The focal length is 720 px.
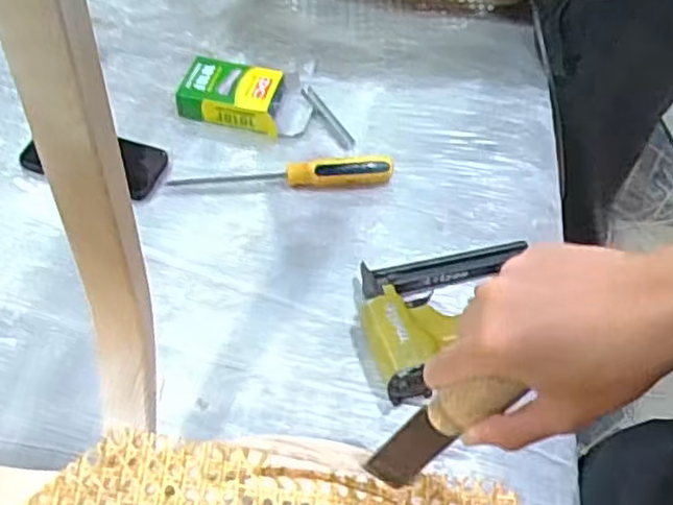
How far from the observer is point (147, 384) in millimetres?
471

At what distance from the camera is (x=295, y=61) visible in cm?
88.8

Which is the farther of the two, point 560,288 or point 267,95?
point 267,95

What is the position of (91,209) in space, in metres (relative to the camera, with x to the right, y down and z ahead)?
(-0.124, -0.022, 0.364)

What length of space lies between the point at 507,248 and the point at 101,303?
43.1 centimetres

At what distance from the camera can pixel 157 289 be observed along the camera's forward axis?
2.238ft

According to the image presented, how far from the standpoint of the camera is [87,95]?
12.54 inches

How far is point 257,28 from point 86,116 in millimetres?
640

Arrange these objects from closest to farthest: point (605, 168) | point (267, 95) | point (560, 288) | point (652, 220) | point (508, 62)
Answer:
point (560, 288) < point (267, 95) < point (508, 62) < point (605, 168) < point (652, 220)

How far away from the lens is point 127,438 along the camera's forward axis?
1.572 feet

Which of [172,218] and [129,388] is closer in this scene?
[129,388]

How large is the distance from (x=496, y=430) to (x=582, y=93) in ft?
2.189

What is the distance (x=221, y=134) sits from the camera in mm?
822

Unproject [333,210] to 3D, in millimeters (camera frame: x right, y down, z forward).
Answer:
(-3, -45, 762)

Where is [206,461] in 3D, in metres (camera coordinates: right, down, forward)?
(-0.089, 0.142, 0.492)

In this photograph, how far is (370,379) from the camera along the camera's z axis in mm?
656

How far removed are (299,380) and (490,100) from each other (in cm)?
45.5

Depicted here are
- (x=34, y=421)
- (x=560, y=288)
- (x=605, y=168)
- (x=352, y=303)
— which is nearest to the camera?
(x=560, y=288)

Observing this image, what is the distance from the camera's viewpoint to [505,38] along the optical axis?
0.994 m

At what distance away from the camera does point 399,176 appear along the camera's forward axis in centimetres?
79.5

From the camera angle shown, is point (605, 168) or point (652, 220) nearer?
point (605, 168)

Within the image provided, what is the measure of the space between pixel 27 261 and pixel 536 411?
0.520m

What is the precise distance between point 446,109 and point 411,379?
392 millimetres
